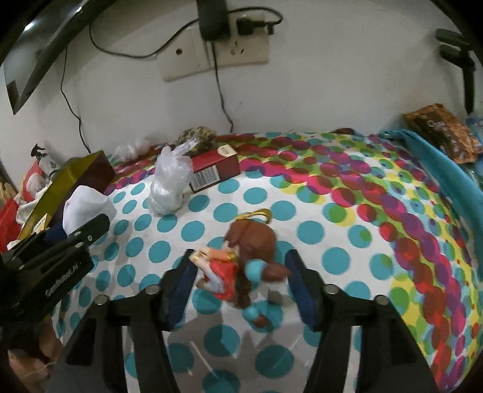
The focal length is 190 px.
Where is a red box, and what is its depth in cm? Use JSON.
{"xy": [213, 167], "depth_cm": 19.8}
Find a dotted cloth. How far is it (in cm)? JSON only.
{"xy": [339, 228], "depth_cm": 14.9}
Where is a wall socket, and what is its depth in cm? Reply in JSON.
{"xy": [188, 55], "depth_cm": 20.4}
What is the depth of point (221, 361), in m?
0.092
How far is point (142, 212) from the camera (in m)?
0.203
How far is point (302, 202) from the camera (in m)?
0.177
